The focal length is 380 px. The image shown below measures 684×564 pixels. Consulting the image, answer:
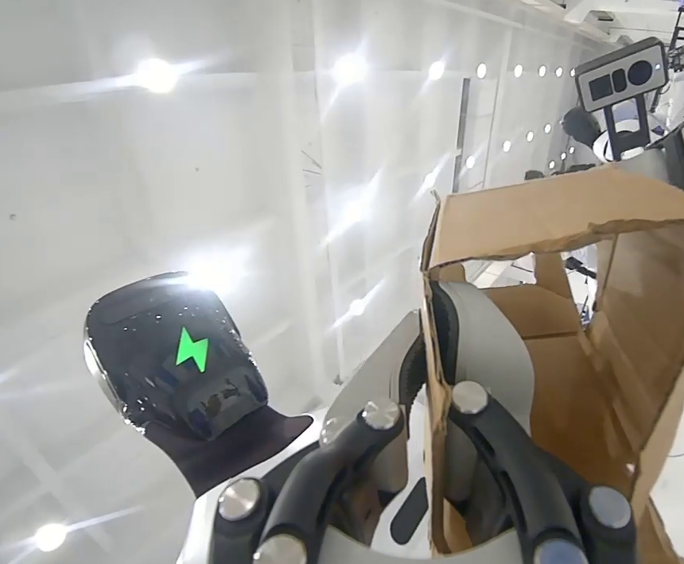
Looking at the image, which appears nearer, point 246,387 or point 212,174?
point 246,387

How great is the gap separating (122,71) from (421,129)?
344.9 centimetres

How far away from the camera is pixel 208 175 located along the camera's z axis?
361.4 cm

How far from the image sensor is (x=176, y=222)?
3.542 m

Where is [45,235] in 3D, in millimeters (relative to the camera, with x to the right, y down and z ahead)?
(-2069, -326, 3000)

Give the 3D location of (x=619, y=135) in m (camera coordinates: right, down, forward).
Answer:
(0.246, -0.132, 0.304)

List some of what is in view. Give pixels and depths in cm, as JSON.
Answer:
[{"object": "carton", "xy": [610, 334], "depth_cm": 14.3}]

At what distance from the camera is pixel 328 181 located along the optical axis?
4.409 m

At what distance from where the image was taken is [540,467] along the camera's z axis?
6.4cm

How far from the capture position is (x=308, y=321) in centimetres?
464.0

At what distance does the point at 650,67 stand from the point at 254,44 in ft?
12.925

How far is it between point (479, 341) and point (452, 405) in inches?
0.91

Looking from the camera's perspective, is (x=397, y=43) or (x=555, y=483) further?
(x=397, y=43)

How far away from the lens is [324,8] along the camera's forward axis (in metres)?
3.899

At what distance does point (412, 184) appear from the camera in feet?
17.285

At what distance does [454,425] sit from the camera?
80 mm

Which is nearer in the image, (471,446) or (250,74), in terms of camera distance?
(471,446)

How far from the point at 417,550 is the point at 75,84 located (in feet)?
11.580
